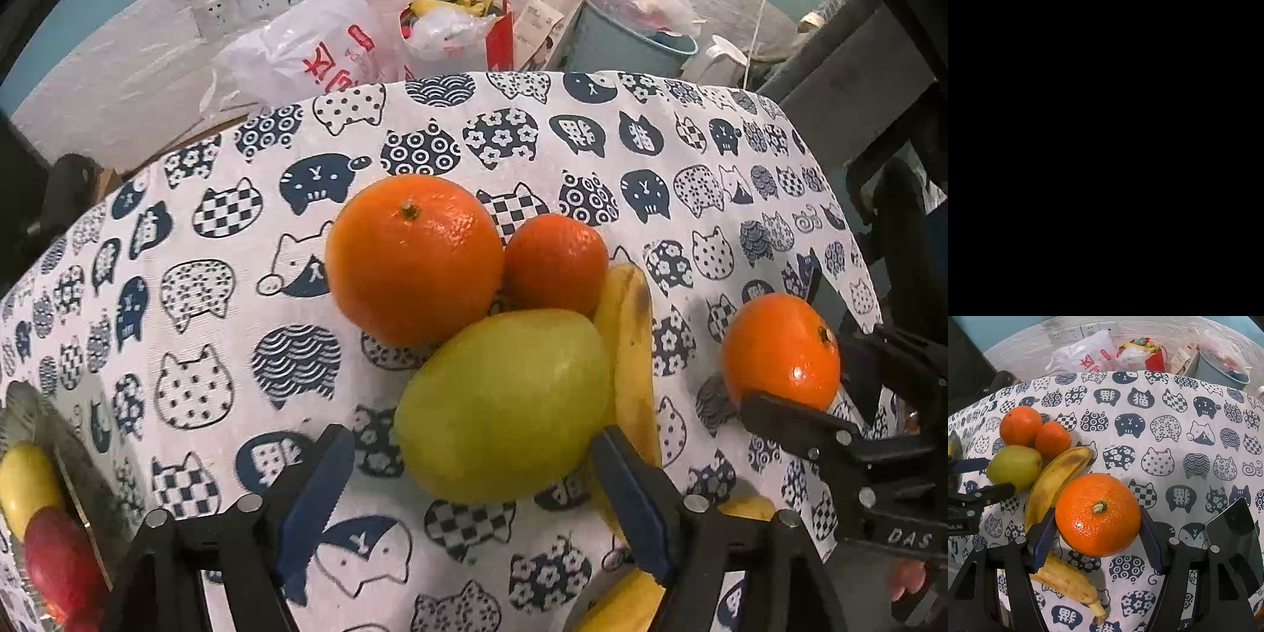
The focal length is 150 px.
I need to know if pixel <1152, 430> is closer than 100 mm to the camera. no
What depth would a depth sensor at the camera report for the cloth at <1176, 425>? Roughly is fine. 176 mm
I'd like the distance from the camera to pixel <1127, 415>. Roughly is fine. 193 mm
Between pixel <1109, 388> and pixel <1195, 377>, which is at greater depth? pixel <1195, 377>
I need the actual distance from pixel <1153, 479> to pixel <1158, 477>, not the on-screen one. Roughly is fine. 8 mm
How far away from the viewer does pixel <1150, 386> sit? Roughly is fine. 185 mm
